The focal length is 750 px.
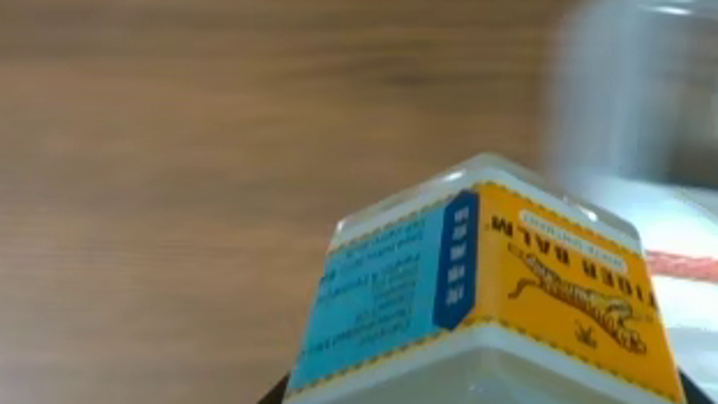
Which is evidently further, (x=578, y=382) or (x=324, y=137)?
(x=324, y=137)

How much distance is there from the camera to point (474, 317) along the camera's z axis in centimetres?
6.8

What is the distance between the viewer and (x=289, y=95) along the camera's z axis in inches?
10.20

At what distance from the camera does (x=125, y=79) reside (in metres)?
0.26

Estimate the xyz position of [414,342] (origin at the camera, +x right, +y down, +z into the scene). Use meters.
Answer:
(0.005, 0.013, 0.070)

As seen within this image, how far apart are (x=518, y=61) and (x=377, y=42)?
5.0 centimetres

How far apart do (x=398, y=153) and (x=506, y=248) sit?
189 millimetres

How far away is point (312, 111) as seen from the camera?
260 mm

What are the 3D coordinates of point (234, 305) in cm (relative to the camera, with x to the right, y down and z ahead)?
(-4.1, 3.5, 27.3)

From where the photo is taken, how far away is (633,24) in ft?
0.83

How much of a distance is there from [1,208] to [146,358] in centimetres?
6.8

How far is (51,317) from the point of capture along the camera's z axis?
0.27m

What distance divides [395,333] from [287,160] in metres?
0.19

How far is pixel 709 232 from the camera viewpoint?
0.23 m

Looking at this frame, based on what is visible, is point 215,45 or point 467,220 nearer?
point 467,220

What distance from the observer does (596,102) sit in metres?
0.26

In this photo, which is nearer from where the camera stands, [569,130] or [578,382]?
[578,382]

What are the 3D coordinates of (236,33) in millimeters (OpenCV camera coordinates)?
(-39, -56, 255)

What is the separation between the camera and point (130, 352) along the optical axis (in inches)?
10.85

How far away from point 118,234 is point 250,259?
4.3 centimetres
